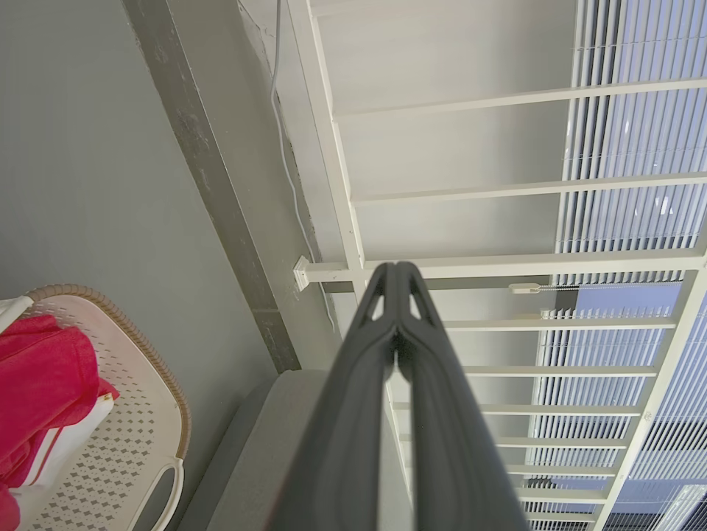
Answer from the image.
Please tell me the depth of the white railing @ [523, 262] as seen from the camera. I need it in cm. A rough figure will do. 82cm.
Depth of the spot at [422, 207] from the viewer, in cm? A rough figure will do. 106cm.
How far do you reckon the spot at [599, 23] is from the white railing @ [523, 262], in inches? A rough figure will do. 20in.
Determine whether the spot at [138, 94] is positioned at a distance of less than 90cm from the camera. Yes.
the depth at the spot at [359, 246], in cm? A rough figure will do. 88cm.
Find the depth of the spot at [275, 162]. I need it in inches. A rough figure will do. 34in.
